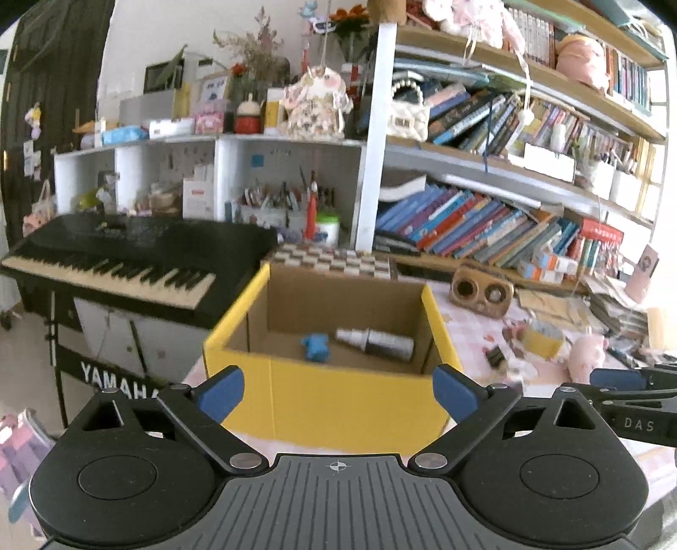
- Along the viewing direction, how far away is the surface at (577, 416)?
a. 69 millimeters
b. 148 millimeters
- a
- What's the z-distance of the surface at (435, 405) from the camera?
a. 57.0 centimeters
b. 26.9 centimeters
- b
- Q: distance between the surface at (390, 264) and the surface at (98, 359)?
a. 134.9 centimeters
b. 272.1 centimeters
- a
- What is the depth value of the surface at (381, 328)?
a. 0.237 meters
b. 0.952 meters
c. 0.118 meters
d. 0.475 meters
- d
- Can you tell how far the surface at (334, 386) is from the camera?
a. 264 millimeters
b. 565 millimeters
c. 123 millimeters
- a
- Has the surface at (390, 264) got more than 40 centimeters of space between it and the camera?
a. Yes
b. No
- a
